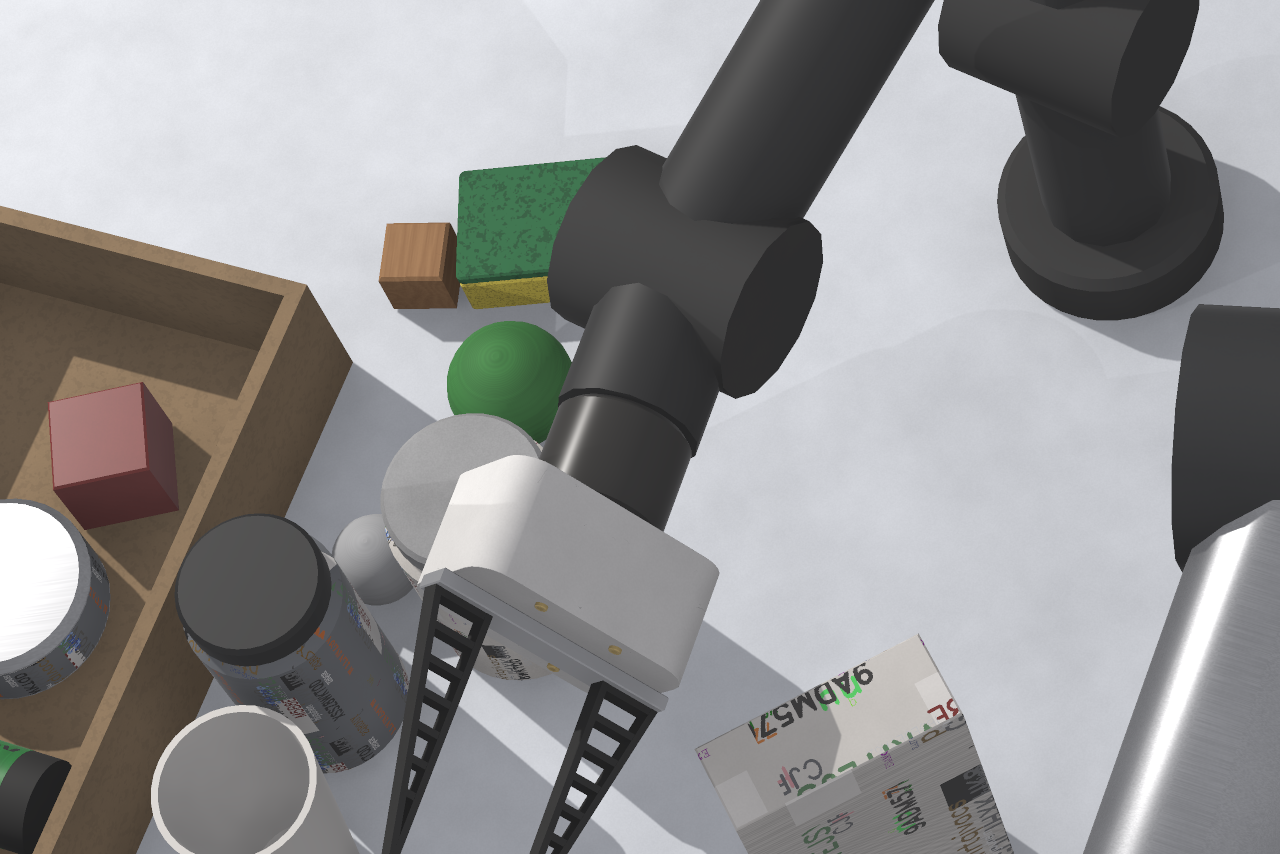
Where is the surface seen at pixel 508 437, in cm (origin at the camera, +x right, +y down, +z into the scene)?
(-5.4, 0.4, 166.2)

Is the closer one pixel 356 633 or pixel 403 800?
pixel 403 800

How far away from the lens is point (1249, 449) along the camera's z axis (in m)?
1.149

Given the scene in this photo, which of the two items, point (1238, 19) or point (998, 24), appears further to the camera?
point (1238, 19)

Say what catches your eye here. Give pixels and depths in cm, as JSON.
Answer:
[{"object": "cube", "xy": [420, 266], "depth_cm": 181.1}]

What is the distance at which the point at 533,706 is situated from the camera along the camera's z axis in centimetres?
173.7

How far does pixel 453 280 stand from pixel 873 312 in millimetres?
192

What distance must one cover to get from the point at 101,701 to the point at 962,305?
41.2cm

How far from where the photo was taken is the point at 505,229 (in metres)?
1.808

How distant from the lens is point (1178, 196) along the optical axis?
5.712ft

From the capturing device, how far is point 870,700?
149.3cm

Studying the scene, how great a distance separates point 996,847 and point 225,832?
12.97 inches

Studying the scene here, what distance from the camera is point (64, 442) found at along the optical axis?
5.868 ft

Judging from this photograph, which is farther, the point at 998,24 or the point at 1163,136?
the point at 1163,136

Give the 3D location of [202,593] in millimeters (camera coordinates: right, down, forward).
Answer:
(-178, 68, 1644)

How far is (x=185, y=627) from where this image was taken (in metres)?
1.640

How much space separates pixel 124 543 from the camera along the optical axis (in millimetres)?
1811

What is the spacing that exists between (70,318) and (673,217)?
44.0 cm
